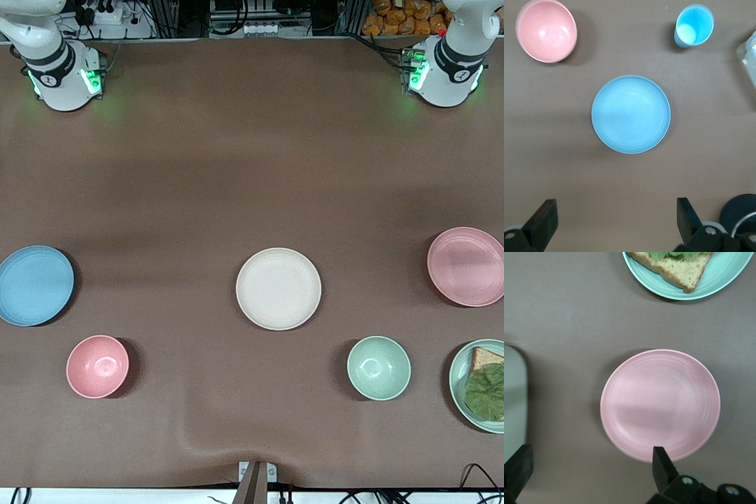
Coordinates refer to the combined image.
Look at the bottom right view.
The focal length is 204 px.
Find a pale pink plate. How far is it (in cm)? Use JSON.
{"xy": [660, 404], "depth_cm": 36.3}
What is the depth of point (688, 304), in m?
0.328
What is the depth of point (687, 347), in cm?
34.3
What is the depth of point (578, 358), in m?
0.354
